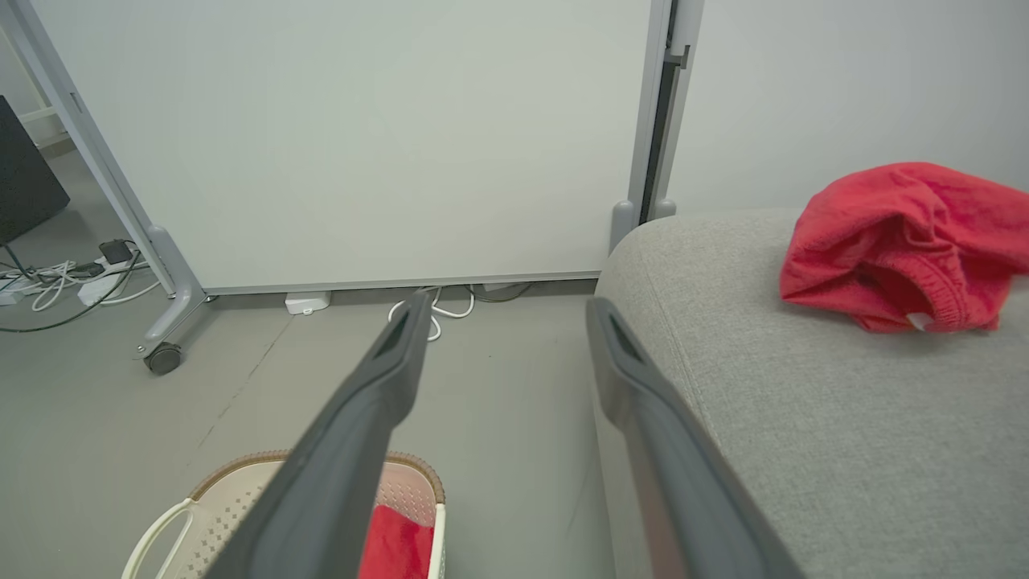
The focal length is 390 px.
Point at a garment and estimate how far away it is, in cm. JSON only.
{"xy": [900, 242], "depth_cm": 24.1}
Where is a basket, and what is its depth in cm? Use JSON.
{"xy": [209, 506], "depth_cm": 42.5}
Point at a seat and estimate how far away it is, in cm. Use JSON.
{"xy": [805, 418], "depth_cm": 23.3}
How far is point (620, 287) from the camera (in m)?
0.434
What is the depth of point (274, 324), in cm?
89.1
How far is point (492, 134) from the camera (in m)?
0.679
